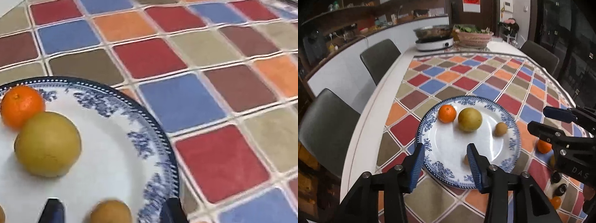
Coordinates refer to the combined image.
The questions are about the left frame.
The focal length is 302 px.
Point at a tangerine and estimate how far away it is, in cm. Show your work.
Position in the image: (21, 106)
Edge pixels: (1, 119), (37, 91)
Size in pixels = √((37 - 1)² + (119 - 91)²) = 46 px
Actual size ≈ 3.9 cm
Distance from the camera = focal length × actual size / size in pixels = 302 × 3.9 / 46 = 25.6 cm
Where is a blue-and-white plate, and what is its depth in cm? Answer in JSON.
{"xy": [152, 141], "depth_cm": 24.2}
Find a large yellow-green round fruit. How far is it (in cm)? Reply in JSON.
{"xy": [47, 144], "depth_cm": 20.6}
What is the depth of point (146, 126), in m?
0.251
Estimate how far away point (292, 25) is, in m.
0.405
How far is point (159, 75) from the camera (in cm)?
31.4
